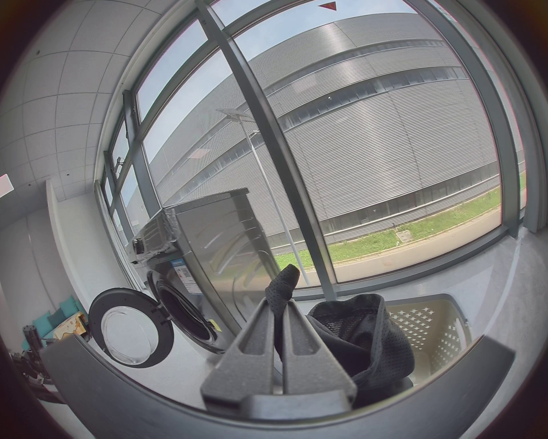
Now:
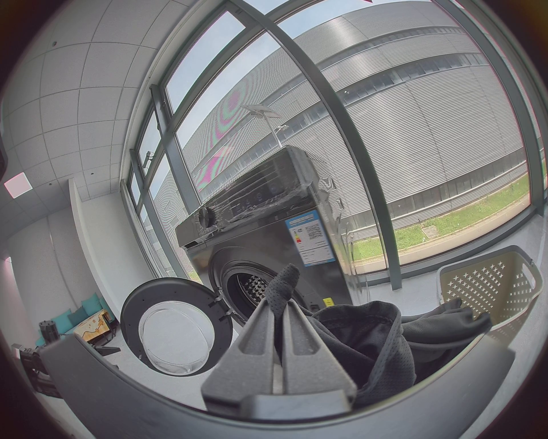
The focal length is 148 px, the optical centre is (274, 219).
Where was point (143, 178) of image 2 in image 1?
[115, 181]
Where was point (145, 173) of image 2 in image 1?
[117, 177]
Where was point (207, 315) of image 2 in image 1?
[151, 319]
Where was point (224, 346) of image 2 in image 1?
[167, 345]
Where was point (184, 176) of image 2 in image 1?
[148, 188]
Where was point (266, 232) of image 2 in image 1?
[165, 266]
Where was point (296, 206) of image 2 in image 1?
[173, 254]
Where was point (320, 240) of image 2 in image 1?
[191, 279]
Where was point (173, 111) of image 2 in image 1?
[141, 120]
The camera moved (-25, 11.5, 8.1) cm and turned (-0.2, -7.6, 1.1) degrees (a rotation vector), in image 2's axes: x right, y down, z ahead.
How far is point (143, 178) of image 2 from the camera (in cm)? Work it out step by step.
In image 1: (115, 181)
Lens distortion: too large to triangulate
Depth ≈ 212.6 cm
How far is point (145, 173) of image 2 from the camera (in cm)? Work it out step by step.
In image 1: (117, 177)
Lens distortion: too large to triangulate
Depth ≈ 200.7 cm
